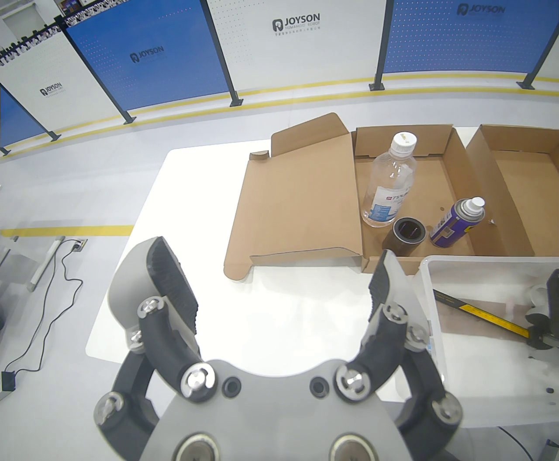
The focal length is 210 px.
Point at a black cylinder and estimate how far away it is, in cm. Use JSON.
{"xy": [408, 236], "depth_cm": 34.3}
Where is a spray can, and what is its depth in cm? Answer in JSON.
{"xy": [455, 220], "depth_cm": 31.3}
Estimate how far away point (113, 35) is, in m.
1.79
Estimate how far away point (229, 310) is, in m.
0.39
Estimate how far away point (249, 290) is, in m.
0.41
